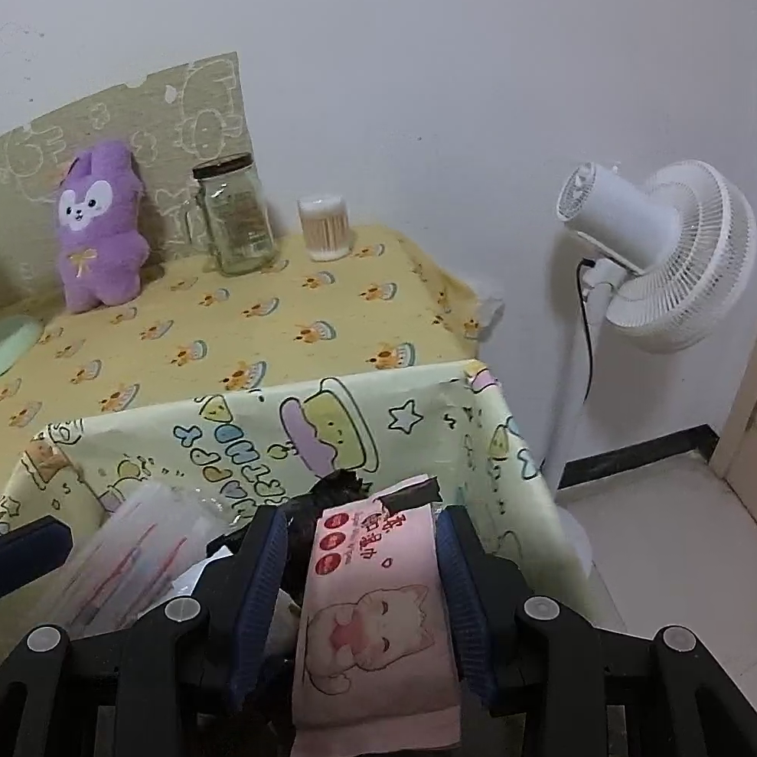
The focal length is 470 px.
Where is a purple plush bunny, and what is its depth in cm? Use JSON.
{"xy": [96, 234], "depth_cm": 49.4}
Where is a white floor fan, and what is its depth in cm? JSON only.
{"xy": [662, 249], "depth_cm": 49.9}
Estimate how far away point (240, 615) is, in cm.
7.9
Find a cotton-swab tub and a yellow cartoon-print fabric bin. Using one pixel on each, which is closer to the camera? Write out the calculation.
Cotton-swab tub: pixel (325, 226), depth ~ 51.9 cm
Yellow cartoon-print fabric bin: pixel (180, 439), depth ~ 17.9 cm
Depths: 17.9 < 51.9
Closer: yellow cartoon-print fabric bin
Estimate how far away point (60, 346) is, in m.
0.479
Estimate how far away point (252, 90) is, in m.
0.509
